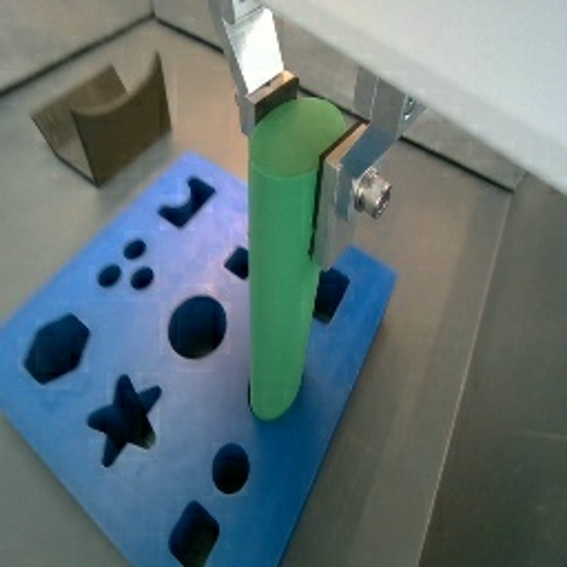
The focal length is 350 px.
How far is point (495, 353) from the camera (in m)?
0.28
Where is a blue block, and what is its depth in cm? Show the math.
Position in the image: (127, 373)
Edge pixels: (46, 289), (324, 453)
Span in pixels = √((324 - 46)² + (453 - 289)²) = 323 px
Real span ≈ 22.8 cm
Distance from the camera = focal length × real span / span in pixels = 350 × 22.8 / 323 = 24.7 cm
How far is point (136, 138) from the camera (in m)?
0.42
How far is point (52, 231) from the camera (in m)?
0.37
